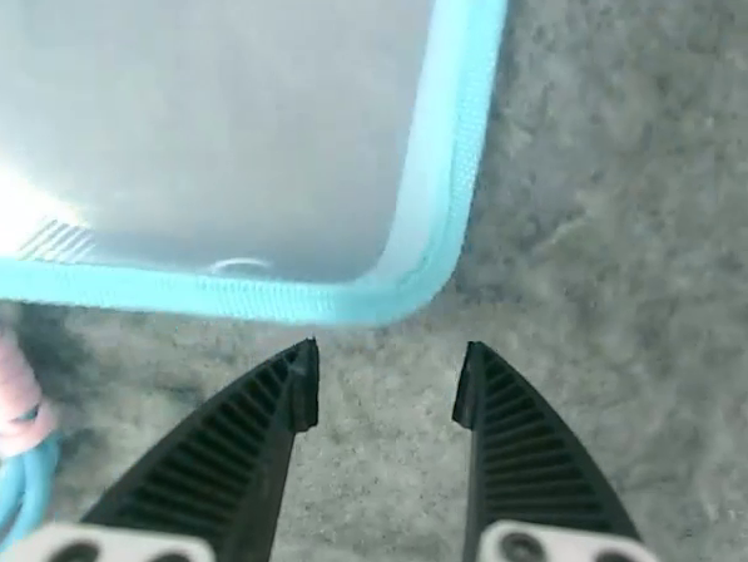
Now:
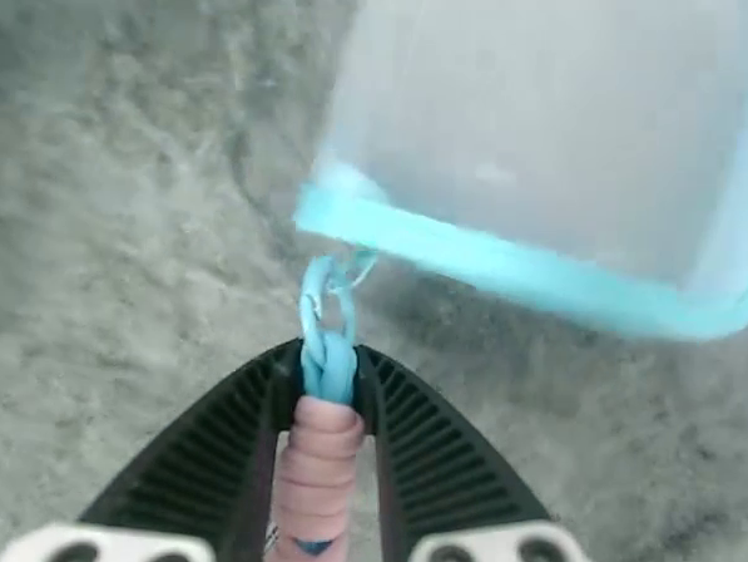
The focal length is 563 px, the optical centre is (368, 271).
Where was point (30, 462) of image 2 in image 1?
out of view
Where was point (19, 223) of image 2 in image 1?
out of view
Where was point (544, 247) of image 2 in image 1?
[312, 280]
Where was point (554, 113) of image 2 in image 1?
[271, 139]
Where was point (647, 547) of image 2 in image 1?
hidden
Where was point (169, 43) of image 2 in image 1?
out of view
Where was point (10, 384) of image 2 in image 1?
out of view
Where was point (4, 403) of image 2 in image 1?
out of view
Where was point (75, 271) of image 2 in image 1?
out of view
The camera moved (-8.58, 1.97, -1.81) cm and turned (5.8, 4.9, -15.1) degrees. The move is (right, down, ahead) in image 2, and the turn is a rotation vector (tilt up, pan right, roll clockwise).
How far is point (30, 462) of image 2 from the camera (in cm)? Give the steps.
In image 1: out of view, so can't triangulate
Estimated depth ≈ 16.9 cm
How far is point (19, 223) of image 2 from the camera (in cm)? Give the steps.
In image 1: out of view, so can't triangulate
Estimated depth ≈ 15.8 cm
